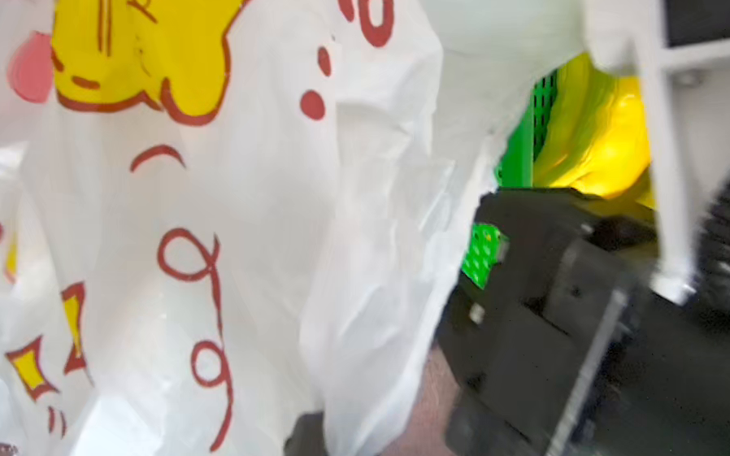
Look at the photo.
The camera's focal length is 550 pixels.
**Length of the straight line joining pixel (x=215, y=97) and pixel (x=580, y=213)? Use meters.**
approx. 0.108 m

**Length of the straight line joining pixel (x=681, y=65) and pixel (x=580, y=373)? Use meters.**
approx. 0.077 m

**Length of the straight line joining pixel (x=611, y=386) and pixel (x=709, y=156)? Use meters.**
approx. 0.059 m

